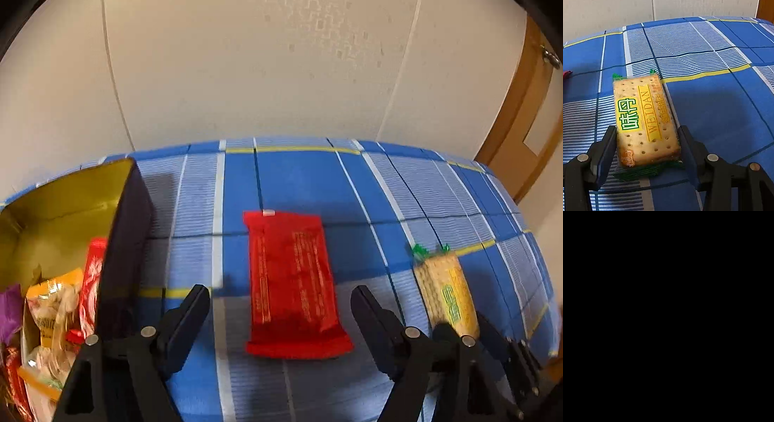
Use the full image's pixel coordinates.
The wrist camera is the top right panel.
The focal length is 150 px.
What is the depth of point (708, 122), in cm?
13.4
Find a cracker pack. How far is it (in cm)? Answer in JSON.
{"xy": [644, 120], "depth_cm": 12.0}
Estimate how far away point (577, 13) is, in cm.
29.3
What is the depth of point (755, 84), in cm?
15.7
